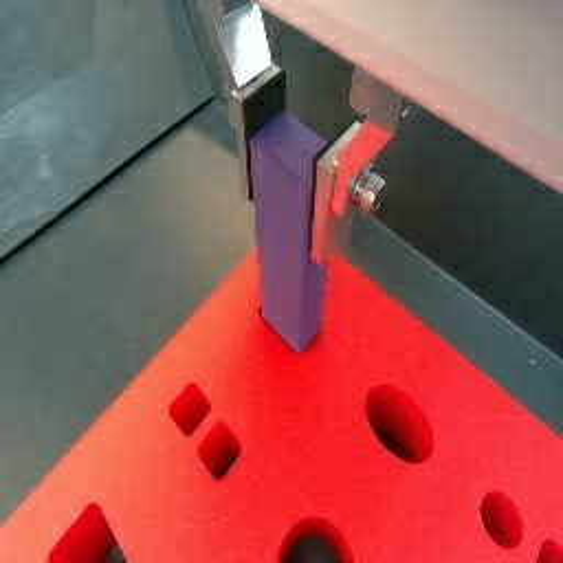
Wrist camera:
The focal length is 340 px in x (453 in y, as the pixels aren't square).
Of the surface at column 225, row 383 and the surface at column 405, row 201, the surface at column 225, row 383 is higher.
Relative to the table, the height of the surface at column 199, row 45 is 3.5 cm.
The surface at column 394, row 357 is 4.9 cm above the table.
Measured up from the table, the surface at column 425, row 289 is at 0.0 cm.
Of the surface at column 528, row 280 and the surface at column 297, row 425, the surface at column 297, row 425 is higher.
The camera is 22.8 cm above the table.
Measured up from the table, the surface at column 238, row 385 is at 4.9 cm.
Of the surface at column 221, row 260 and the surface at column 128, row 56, the surface at column 221, row 260 is lower.
